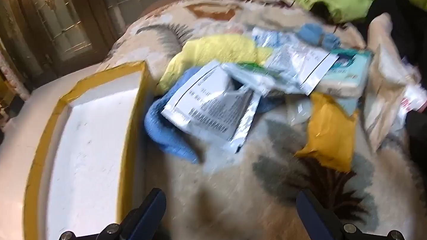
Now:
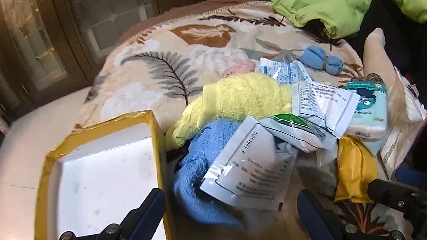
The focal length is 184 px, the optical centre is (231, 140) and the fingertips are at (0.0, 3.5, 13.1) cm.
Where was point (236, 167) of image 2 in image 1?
[191, 96]
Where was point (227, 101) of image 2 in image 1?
[203, 53]
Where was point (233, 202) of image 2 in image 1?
[186, 128]
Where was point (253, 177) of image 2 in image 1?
[204, 105]
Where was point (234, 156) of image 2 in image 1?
[191, 88]
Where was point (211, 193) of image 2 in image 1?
[168, 118]
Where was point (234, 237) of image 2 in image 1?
[190, 171]
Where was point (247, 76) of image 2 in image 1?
[226, 35]
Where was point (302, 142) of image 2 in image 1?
[262, 86]
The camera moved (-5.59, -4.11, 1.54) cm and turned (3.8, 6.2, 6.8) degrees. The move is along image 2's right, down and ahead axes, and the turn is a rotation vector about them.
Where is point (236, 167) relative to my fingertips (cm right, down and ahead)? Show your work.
In image 1: (191, 96)
Lens distortion: small
Corrected for the turn = (191, 96) rotated by (-3.8, -6.2, -6.8) degrees = (166, 114)
Parallax in x = 166 − 236 = -70 px
Pixels from centre = 166 − 231 = -65 px
Depth = (focal length × move right − pixels from centre × move ahead) ÷ parallax = (184 × (-5.59) − (-65) × 1.54) ÷ (-70) = (-1028.56 − (-100.1)) ÷ (-70) = -928.46 ÷ (-70) = 13.3 cm
Right of the camera = (x − centre x) × depth ÷ focal length = (236 − 231) × 13.3 ÷ 184 = 0.4 cm
Down from the camera = (y − centre y) × depth ÷ focal length = (167 − 140) × 13.3 ÷ 184 = 2.0 cm
From the fingertips = (right, down, depth) − fingertips = (0.4, 2.0, 13.3) − (0.0, 3.5, 13.1) = (0.4, -1.5, 0.2) cm
Is that point where the fingertips would close? maybe
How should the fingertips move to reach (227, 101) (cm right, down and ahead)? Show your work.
In image 1: (203, 53)
Lens distortion: too large to triangulate
Depth by eye ≈ 16.3 cm
Right of the camera = (x − centre x) × depth ÷ focal length = (227 − 231) × 16.3 ÷ 184 = -0.4 cm
Down from the camera = (y − centre y) × depth ÷ focal length = (101 − 140) × 16.3 ÷ 184 = -3.5 cm
From the fingertips = (right, down, depth) − fingertips = (-0.4, -3.5, 16.3) − (0.0, 3.5, 13.1) = (-0.4, -7.0, 3.2) cm
Is that point where the fingertips would close? no
